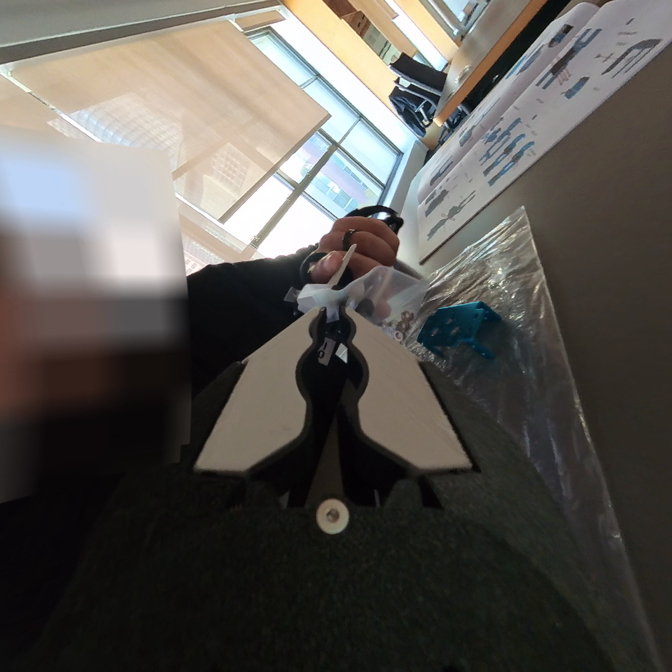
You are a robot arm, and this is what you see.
- Does the camera see the point at 312,110 at a greater distance than the point at 189,118? True or false?
= True.
- Pick the nearer of the point at 266,457 and the point at 345,478.
= point at 266,457
- At what distance from the camera does the point at 459,26 appear (feet)? Leave out the unit.
= 14.7
